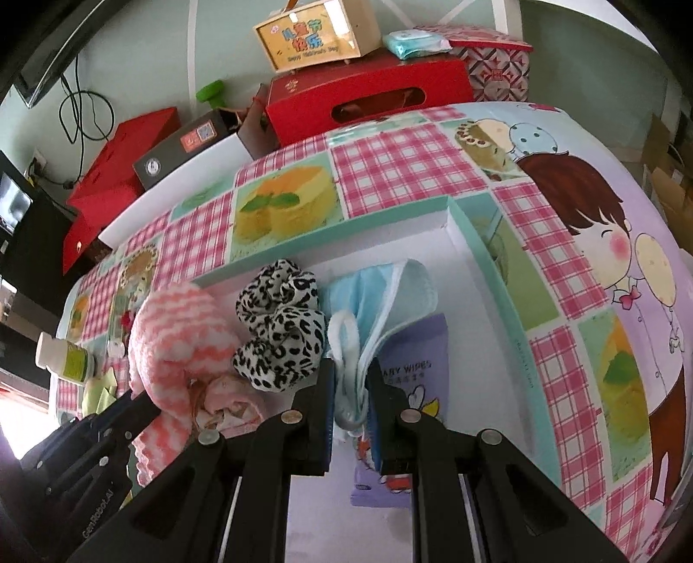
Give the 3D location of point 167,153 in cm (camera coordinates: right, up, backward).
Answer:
(-28.0, 22.8, -30.4)

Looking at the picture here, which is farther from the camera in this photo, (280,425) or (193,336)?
(193,336)

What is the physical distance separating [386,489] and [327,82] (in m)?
0.46

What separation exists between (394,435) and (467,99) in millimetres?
472

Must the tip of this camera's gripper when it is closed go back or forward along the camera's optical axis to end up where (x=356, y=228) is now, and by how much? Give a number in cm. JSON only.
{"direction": "forward", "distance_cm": 4.7}

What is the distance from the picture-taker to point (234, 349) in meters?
0.15

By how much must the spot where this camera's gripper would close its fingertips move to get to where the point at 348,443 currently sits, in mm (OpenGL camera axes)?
(0, -46, -5)

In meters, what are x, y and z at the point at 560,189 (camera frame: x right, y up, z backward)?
(0.188, 0.095, -0.160)

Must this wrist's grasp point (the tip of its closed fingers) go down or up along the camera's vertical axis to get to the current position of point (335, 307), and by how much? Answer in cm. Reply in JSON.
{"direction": "up", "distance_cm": 3.2}

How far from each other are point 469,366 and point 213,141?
42.5 cm

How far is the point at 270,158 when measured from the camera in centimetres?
29.0

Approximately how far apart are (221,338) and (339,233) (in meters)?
0.10

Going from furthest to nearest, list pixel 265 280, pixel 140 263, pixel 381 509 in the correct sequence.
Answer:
pixel 140 263, pixel 265 280, pixel 381 509

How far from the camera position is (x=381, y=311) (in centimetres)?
11.0

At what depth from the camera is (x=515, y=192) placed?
6.90 inches

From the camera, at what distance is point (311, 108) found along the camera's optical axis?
32.0 cm

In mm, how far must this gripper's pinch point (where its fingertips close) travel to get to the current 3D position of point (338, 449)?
50

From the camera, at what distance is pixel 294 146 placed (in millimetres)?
288

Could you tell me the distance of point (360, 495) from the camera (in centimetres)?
10.8

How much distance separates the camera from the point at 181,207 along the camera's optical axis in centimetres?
30.9

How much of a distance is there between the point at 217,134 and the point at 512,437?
1.552ft

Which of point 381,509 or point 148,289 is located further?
point 148,289

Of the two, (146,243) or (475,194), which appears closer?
(475,194)

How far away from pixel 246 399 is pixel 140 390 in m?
0.07

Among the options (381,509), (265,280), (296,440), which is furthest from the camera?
(265,280)

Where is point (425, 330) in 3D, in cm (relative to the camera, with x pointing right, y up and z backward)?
(3.8, -1.6, -12.1)

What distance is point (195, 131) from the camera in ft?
0.97
